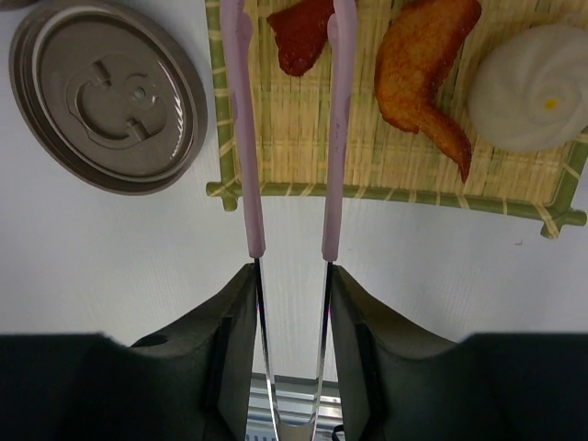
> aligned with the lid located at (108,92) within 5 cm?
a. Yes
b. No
b
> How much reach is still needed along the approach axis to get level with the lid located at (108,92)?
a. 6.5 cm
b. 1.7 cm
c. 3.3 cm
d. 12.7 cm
d
